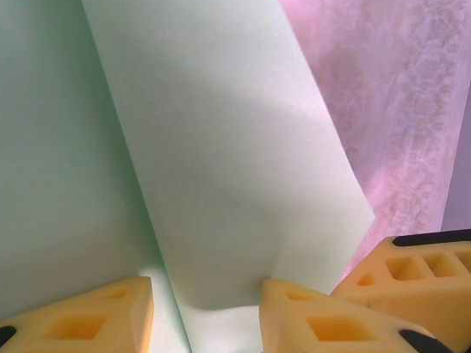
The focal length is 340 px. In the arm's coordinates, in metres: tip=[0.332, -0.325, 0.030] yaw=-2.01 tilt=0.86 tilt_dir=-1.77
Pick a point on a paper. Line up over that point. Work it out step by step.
Paper: pixel (218, 133)
Where the gripper would land: (203, 292)
Offset right in the image ≈ 0.000 m
Offset up in the image ≈ 0.045 m
Image right, in the arm's axes = (cos(yaw), sin(yaw)) = (cos(-2.01), sin(-2.01)) = (-0.425, -0.905)
Image up, in the arm's axes = (-sin(yaw), cos(yaw)) = (0.905, -0.425)
Move = offset right · image right + offset up · image up = 0.000 · (-0.425, -0.905) + 0.045 · (0.905, -0.425) = (0.041, -0.019) m
Goal = tip + move = (0.332, -0.325) + (0.041, -0.019) = (0.373, -0.344) m
Distance to move = √(0.041² + (-0.019)²) = 0.045 m
Lined up before moving (within 0.02 m)? 0.045 ≥ 0.02, so no
